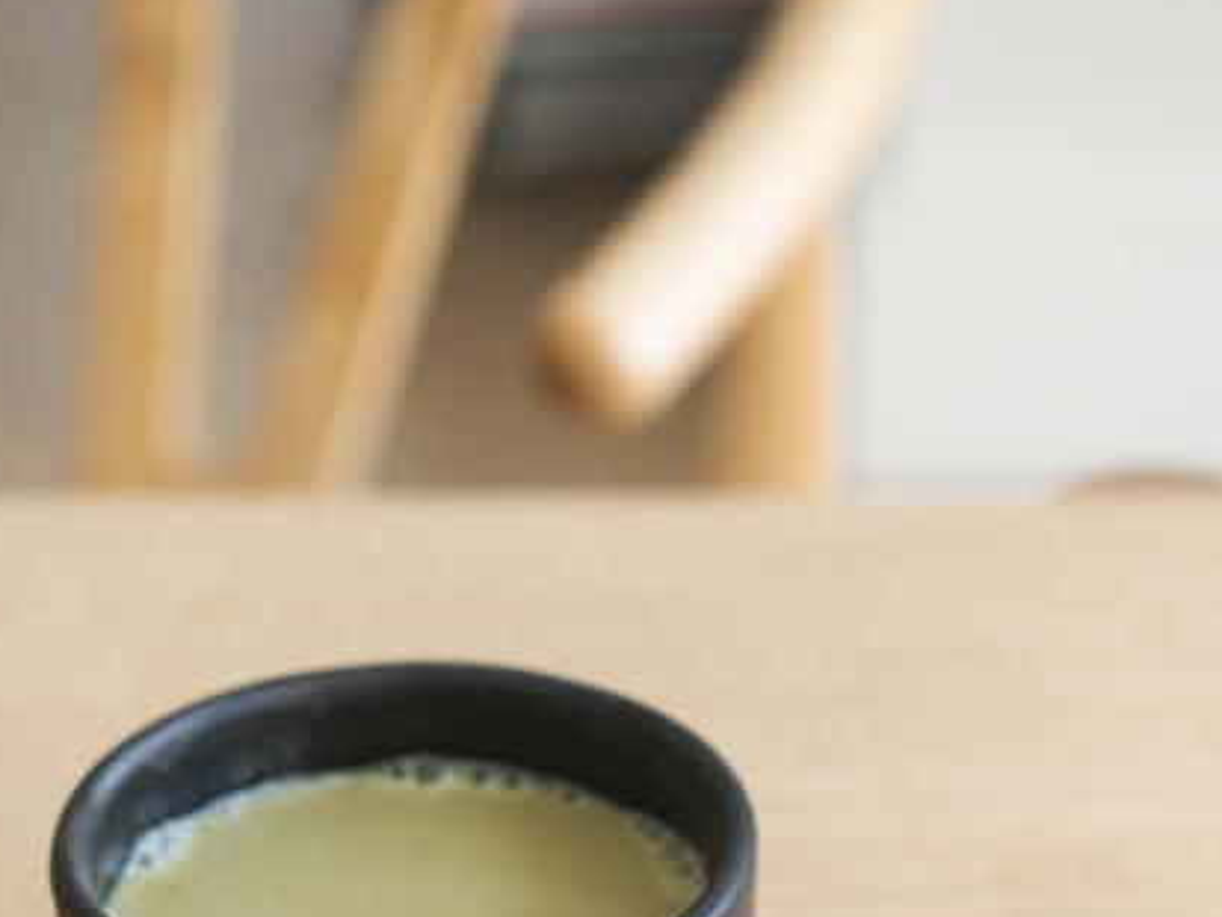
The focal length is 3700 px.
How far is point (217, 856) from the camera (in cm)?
51.5
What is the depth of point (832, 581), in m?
0.721
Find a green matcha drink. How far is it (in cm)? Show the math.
Pixel: (406, 885)
Edges: (110, 897), (702, 874)
Span in pixels = √((702 - 110)² + (897 - 874)²) = 592 px
Real span ≈ 8.2 cm
Depth = focal length · real span / span in pixels = 3700 · 8.2 / 592 = 51.2 cm
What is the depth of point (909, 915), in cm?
60.9
